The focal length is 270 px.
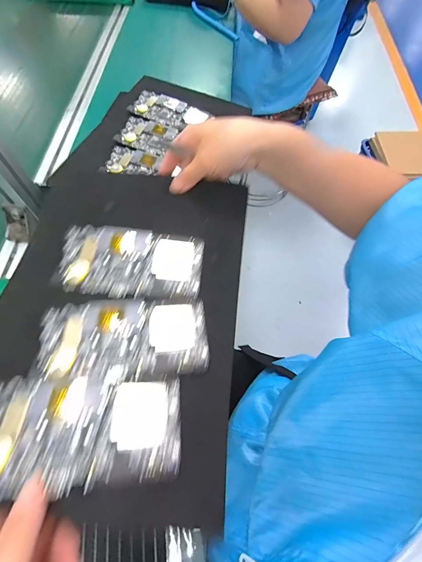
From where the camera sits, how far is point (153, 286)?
0.300 metres

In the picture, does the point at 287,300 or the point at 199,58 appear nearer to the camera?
the point at 199,58

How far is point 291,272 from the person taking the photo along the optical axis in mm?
1005

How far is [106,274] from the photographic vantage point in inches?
11.81

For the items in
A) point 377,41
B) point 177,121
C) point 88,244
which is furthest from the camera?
point 377,41

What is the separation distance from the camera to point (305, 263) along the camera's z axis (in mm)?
960

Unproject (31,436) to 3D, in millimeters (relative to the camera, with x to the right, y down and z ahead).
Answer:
(-137, 118, 209)

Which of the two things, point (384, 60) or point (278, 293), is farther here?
point (384, 60)

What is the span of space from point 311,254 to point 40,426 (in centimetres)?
88.8

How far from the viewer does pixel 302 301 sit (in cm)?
102.1

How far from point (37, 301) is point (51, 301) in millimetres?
14

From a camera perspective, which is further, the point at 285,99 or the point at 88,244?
the point at 285,99

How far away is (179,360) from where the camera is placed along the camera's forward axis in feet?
0.848

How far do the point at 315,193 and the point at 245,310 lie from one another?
78.2cm

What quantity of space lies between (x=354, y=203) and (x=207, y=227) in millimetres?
187

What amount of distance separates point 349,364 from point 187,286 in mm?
171

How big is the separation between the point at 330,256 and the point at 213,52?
0.651 meters

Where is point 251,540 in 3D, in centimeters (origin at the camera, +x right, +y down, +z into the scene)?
(3.3, 21.5, 22.8)

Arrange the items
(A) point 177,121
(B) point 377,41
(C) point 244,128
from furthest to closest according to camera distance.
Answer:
(B) point 377,41
(A) point 177,121
(C) point 244,128

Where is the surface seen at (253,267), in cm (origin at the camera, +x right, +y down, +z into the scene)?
(16.4, -5.3, 105.4)

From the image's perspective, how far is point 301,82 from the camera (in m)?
0.849

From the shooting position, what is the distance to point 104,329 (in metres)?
0.267

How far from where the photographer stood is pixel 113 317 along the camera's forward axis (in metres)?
0.273
